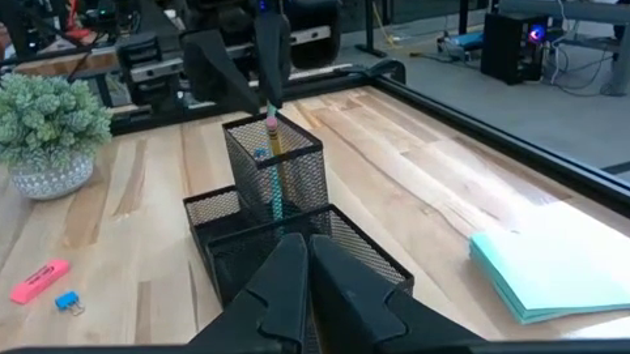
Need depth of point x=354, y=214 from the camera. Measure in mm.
414 mm

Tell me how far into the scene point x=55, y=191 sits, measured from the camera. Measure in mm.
479 mm

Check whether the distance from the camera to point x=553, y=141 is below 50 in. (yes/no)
no

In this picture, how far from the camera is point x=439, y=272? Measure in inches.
13.2 in

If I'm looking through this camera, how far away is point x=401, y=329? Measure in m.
0.063 m

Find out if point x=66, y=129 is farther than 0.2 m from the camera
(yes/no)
yes

